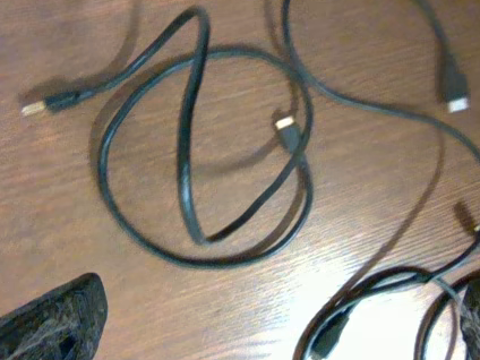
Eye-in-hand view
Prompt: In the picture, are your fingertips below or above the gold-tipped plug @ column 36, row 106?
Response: below

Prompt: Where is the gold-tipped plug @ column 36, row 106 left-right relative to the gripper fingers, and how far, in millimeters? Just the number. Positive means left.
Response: +166

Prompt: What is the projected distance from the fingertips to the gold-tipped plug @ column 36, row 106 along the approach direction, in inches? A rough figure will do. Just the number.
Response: 6

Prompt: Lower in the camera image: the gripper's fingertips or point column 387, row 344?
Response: point column 387, row 344

